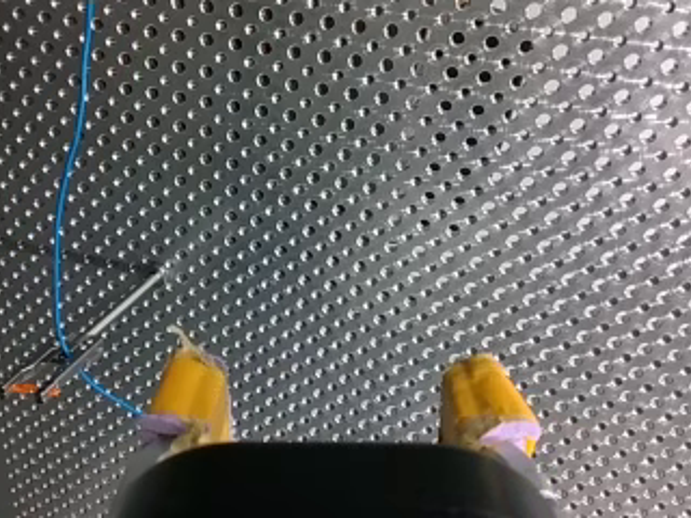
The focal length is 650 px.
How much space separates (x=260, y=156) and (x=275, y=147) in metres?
0.013

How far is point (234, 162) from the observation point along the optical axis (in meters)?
0.463

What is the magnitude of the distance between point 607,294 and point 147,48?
34.8 centimetres

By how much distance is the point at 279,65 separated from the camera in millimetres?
428

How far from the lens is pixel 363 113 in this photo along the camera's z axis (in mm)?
427

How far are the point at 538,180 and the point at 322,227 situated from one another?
0.149 m

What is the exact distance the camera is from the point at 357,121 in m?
0.428

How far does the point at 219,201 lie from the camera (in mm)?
476

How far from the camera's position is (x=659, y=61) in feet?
1.234

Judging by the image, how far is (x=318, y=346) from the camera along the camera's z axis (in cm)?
50.6

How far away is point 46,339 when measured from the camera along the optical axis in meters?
0.570

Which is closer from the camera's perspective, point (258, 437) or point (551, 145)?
point (551, 145)

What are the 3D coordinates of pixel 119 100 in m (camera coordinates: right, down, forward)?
(-0.159, -0.112, 0.459)

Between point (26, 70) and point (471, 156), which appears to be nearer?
point (471, 156)

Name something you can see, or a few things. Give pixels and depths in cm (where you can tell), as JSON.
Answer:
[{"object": "clip-topped post", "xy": [83, 348], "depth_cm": 40.2}, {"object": "blue cable", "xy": [59, 216]}]

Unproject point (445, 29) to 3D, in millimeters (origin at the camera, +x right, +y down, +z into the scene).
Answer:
(60, -137, 394)

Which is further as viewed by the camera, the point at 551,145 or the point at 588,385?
the point at 588,385

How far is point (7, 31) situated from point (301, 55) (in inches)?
8.46
